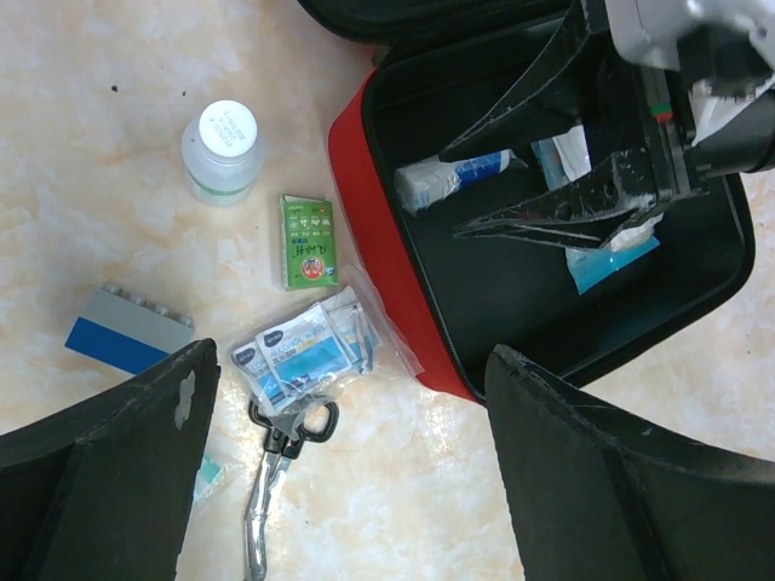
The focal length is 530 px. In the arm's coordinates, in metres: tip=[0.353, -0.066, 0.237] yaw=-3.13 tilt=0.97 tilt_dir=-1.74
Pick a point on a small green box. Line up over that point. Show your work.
Small green box: pixel (306, 214)
Going straight down, the gripper lands at: (266, 341)
Gap right in the picture ~ 0.024 m
Gap up in the picture ~ 0.085 m
Picture right, in the arm's axes = (cos(yaw), sin(yaw)) = (cos(-3.13), sin(-3.13)) = (-1.000, -0.012)
Picture up, in the arm's axes = (-sin(yaw), cos(yaw)) = (0.012, -1.000)
Move = gap right * picture right + gap up * picture up = 0.024 * (-1.000, -0.012) + 0.085 * (0.012, -1.000) = (-0.023, -0.085) m
New position = tip + move = (0.353, -0.066) + (-0.023, -0.085) = (0.330, -0.151) m
Distance to move = sqrt((-0.023)**2 + (-0.085)**2) = 0.088 m
Lined up already (within 0.02 m)? 0.088 >= 0.02, so no
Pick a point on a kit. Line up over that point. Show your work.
Kit: pixel (478, 293)
Going straight down, the gripper lands at: (266, 341)
Gap right in the picture ~ 0.159 m
Gap up in the picture ~ 0.036 m
Picture right, in the arm's axes = (cos(yaw), sin(yaw)) = (cos(-3.13), sin(-3.13)) = (-1.000, -0.012)
Picture up, in the arm's axes = (-sin(yaw), cos(yaw)) = (0.012, -1.000)
Move = gap right * picture right + gap up * picture up = 0.159 * (-1.000, -0.012) + 0.036 * (0.012, -1.000) = (-0.159, -0.038) m
New position = tip + move = (0.353, -0.066) + (-0.159, -0.038) = (0.194, -0.104) m
Distance to move = sqrt((-0.159)**2 + (-0.038)**2) = 0.163 m
Lined up already (within 0.02 m)? 0.163 >= 0.02, so no
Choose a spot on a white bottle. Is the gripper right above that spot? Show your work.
White bottle: pixel (222, 148)
Going straight down, the gripper lands at: (266, 341)
Gap right in the picture ~ -0.034 m
Gap up in the picture ~ 0.097 m
Picture right, in the arm's axes = (cos(yaw), sin(yaw)) = (cos(-3.13), sin(-3.13)) = (-1.000, -0.012)
Picture up, in the arm's axes = (-sin(yaw), cos(yaw)) = (0.012, -1.000)
Move = gap right * picture right + gap up * picture up = -0.034 * (-1.000, -0.012) + 0.097 * (0.012, -1.000) = (0.035, -0.097) m
New position = tip + move = (0.353, -0.066) + (0.035, -0.097) = (0.388, -0.163) m
Distance to move = sqrt(0.035**2 + (-0.097)**2) = 0.103 m
Lined up (within 0.02 m)? 0.103 >= 0.02, so no
